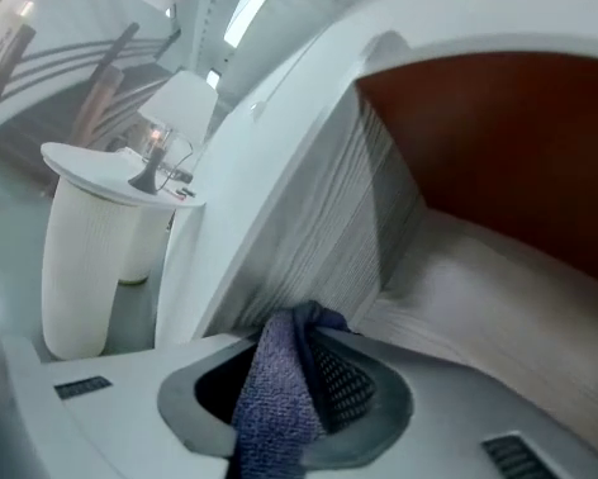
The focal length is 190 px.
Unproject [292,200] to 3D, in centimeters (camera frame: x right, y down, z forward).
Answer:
(-0.3, -1.7, 8.4)

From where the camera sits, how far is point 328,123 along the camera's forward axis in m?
0.078

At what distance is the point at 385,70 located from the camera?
61mm

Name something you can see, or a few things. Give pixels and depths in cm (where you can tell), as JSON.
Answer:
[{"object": "white pedestal table", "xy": [84, 266]}, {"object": "blue knitted cloth", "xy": [273, 418]}, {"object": "shelf", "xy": [508, 290]}, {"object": "lamp", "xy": [179, 112], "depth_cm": 44.2}]

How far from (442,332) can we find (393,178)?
0.392ft

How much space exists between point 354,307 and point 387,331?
1.48 inches

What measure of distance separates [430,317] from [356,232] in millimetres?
94

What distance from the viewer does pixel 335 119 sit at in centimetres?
7.9

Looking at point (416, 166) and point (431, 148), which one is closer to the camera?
point (431, 148)

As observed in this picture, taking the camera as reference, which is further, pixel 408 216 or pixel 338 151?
pixel 408 216

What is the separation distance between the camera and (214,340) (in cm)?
8.2

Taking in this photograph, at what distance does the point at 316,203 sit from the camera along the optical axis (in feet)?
0.302

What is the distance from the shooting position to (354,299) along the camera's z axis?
14.6cm

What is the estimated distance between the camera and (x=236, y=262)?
0.279 ft

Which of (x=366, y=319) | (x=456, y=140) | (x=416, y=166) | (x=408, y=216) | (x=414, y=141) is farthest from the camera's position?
(x=366, y=319)

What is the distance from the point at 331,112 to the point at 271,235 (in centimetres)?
6.3

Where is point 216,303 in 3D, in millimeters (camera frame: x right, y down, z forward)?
(-40, 31, 86)

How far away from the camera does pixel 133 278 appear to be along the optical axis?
1095mm
